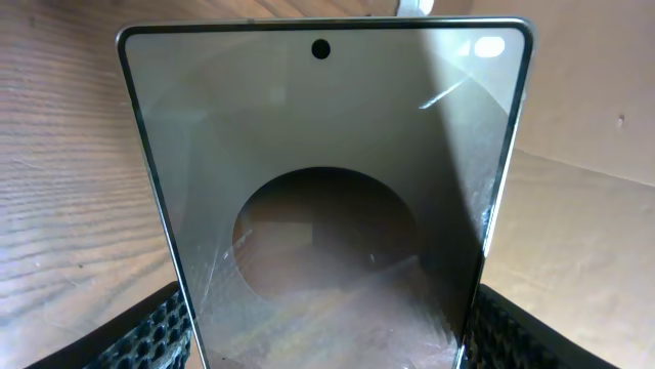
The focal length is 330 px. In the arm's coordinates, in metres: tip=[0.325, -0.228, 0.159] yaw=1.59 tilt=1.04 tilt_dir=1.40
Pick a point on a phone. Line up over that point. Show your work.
Phone: pixel (325, 126)
Going straight down, the gripper lands at: (326, 302)
Error right in the image ~ 0.005 m
Error up in the image ~ 0.052 m
Image right, in the arm's axes = (cos(yaw), sin(yaw)) = (cos(1.59), sin(1.59)) = (-0.019, 1.000)
Image up, in the arm's axes = (-sin(yaw), cos(yaw)) = (-1.000, -0.019)
Move = error right * image right + error up * image up = 0.005 * (-0.019, 1.000) + 0.052 * (-1.000, -0.019) = (-0.052, 0.004) m
Goal = tip + move = (0.325, -0.228) + (-0.052, 0.004) = (0.273, -0.224) m
Length of the move = sqrt((-0.052)**2 + 0.004**2) = 0.052 m
Lined up already (within 0.02 m)? 0.052 >= 0.02, so no
